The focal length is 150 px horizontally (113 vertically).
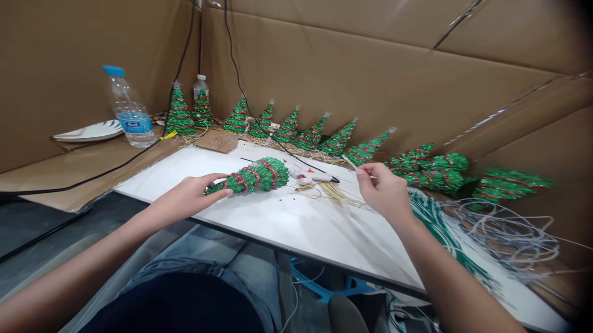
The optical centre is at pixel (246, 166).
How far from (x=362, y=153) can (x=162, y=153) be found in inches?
26.30

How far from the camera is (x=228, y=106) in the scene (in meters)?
0.672

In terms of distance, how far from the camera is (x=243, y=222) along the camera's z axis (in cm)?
26.6

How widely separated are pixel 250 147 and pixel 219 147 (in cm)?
11.9

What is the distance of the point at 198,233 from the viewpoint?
0.421 m

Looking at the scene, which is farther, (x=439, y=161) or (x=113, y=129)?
(x=439, y=161)

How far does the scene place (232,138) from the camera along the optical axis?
0.552m

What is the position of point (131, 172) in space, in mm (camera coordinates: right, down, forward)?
(-253, 18, 322)

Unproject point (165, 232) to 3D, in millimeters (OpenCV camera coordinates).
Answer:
(-290, 314, 522)

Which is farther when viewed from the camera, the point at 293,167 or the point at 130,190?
the point at 293,167

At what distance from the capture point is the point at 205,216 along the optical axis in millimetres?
265

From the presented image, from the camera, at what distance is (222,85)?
1.998ft

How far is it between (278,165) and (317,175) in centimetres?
18.3

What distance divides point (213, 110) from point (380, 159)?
0.801m

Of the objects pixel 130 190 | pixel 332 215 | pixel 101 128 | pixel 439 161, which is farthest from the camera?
pixel 439 161

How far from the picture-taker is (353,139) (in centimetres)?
60.7

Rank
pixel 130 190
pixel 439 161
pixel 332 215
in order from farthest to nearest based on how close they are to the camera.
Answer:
pixel 439 161
pixel 332 215
pixel 130 190

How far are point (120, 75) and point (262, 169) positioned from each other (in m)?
0.361

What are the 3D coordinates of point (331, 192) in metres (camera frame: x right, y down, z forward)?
(0.221, 0.094, 0.385)

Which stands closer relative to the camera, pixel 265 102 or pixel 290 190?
pixel 290 190

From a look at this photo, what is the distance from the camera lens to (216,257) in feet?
1.232

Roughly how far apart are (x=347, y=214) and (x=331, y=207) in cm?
3.9

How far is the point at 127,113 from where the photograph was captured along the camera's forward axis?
34.0cm
